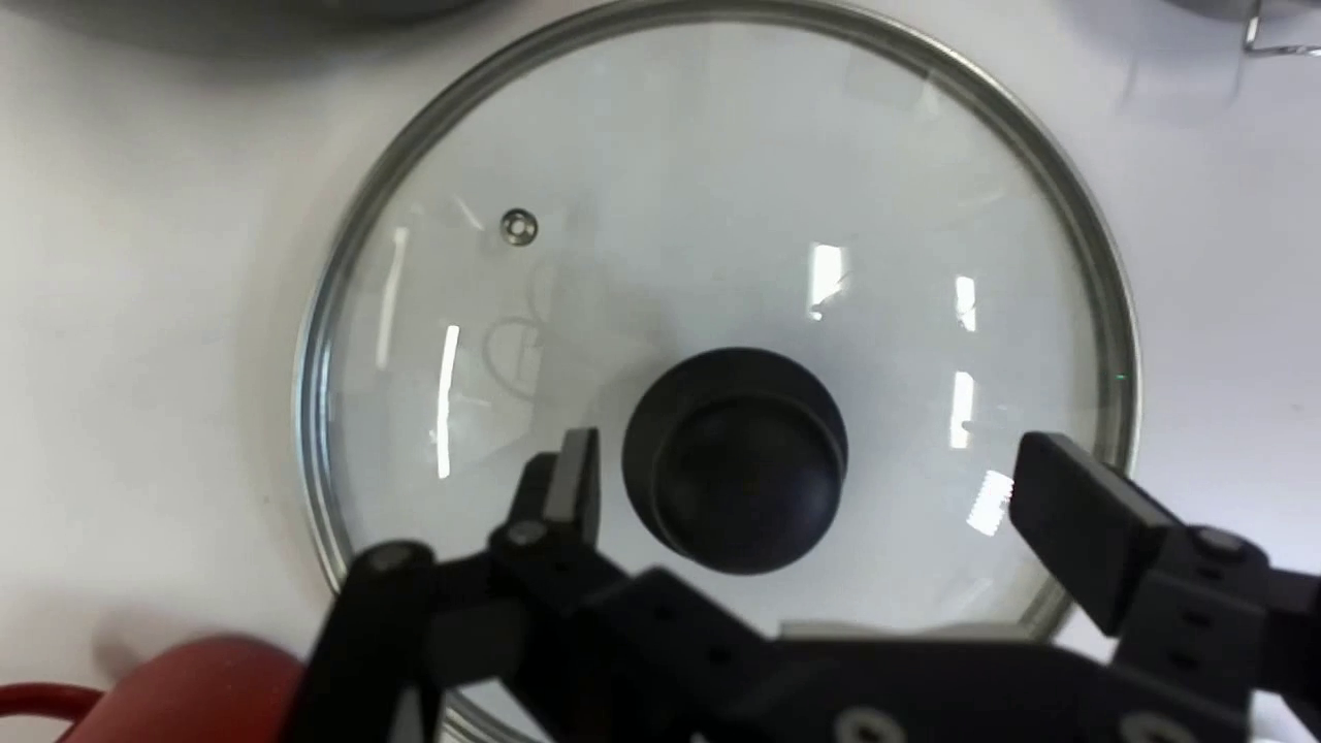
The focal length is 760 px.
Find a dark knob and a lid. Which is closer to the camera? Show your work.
Dark knob: at (736, 442), depth: about 19.4 cm
Lid: at (736, 173), depth: about 22.9 cm
Compare the depths: 19.4 < 22.9
Closer: dark knob
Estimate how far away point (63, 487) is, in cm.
23.4
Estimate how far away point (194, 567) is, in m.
0.240
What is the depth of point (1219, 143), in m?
0.233
